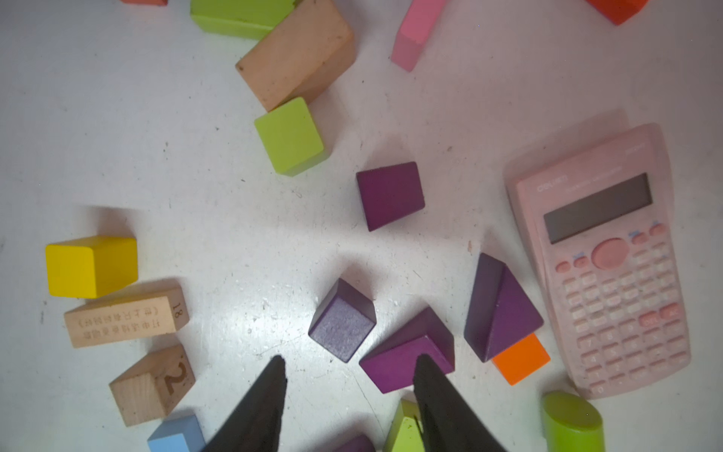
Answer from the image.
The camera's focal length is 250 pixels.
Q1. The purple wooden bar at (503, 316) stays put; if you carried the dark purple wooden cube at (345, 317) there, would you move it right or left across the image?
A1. right

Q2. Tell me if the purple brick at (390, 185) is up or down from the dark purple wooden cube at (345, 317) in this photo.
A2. up

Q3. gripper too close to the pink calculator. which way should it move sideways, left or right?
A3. left

